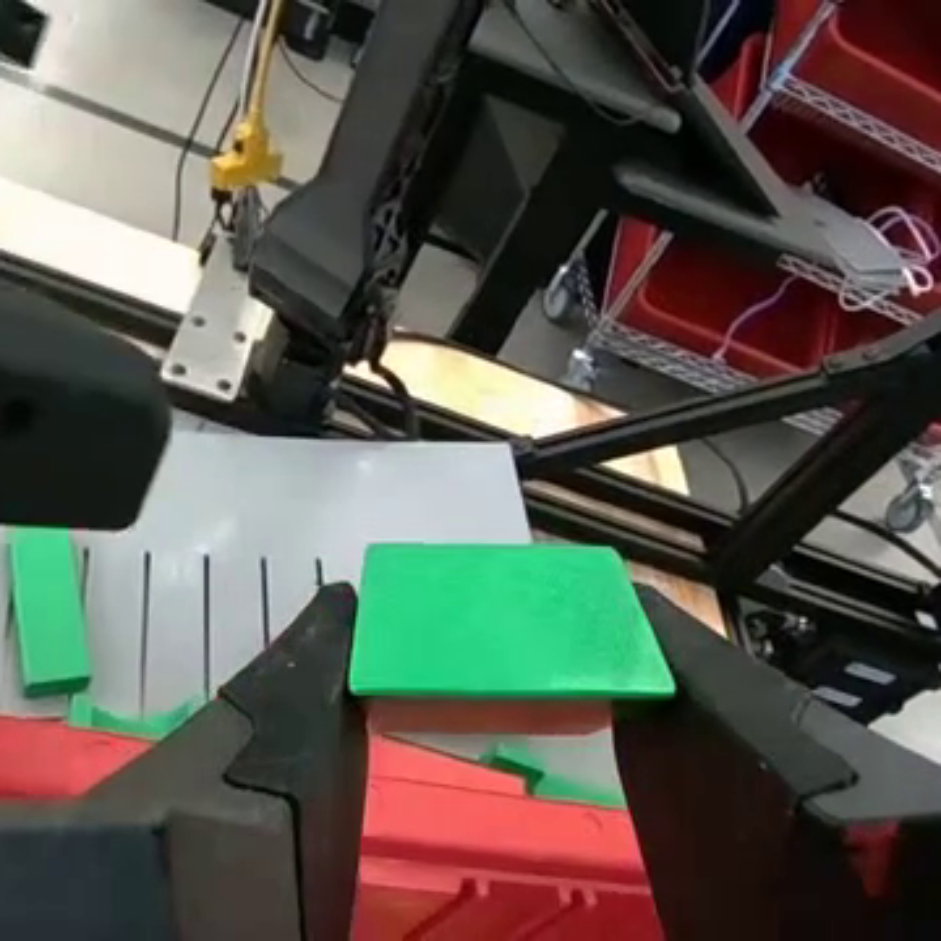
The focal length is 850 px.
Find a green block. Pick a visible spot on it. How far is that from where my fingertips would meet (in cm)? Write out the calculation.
Where the fingertips would meet: at (488, 626), depth: about 11.0 cm
Green block: at (492, 623), depth: about 8.9 cm
Forward = object depth - fingertip depth = 8.9 - 11.0 = -2.1 cm
Right of the fingertips: about -0.1 cm
Down from the fingertips: about -0.4 cm
Straight-line distance = sqrt(forward^2 + right^2 + down^2) = sqrt((-2.1)^2 + (-0.1)^2 + (-0.4)^2) = 2.1 cm
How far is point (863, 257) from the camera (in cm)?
183.9
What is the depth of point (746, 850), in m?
0.067
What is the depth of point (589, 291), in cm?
235.3
